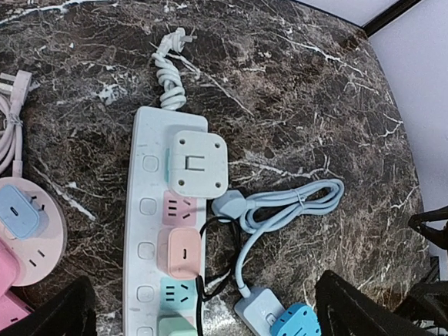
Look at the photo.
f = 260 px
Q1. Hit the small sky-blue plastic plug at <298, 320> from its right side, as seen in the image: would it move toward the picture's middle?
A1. yes

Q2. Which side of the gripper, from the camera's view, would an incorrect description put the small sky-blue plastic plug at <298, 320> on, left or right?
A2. left

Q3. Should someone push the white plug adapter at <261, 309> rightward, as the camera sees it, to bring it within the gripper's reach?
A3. no

